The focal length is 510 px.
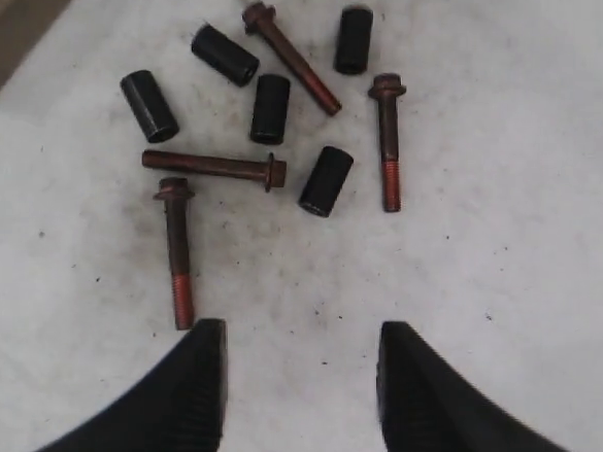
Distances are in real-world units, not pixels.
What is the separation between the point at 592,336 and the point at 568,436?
0.053 metres

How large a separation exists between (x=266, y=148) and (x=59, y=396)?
0.524 feet

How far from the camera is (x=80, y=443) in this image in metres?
0.068

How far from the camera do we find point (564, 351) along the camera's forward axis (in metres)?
0.276

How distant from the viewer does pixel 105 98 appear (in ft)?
0.882

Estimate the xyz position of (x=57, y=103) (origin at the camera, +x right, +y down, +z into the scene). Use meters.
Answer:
(-0.128, -0.064, 0.265)

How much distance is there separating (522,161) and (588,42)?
90 mm

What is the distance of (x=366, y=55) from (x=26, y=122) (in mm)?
183

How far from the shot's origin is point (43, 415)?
0.244 m

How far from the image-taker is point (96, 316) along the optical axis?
25.3 centimetres

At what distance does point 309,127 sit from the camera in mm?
280

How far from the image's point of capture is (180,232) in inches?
10.03

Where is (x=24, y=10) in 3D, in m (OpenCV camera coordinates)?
(-0.144, -0.112, 0.261)

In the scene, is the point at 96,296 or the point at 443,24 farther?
the point at 443,24

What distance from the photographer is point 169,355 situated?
0.095m

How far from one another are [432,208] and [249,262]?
104 mm

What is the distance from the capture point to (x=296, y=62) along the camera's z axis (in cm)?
27.3

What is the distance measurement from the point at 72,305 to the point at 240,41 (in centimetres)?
16.6

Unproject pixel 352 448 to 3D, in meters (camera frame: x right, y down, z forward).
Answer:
(0.025, 0.110, 0.257)

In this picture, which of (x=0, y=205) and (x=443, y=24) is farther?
(x=443, y=24)
